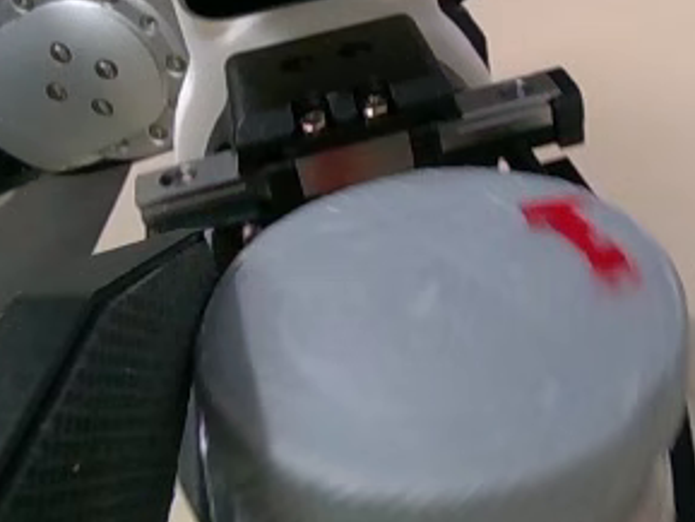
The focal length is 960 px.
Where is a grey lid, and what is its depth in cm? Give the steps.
Pixel: (431, 378)
Opposite edges: (198, 363), (684, 363)
Apparent size = 684 - 198 = 486 px
Physical size: about 4.6 cm
Distance = focal length * physical size / apparent size = 960 * 4.6 / 486 = 9.1 cm
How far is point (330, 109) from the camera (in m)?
0.147
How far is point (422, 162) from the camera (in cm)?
15.0
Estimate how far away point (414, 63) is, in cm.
15.8
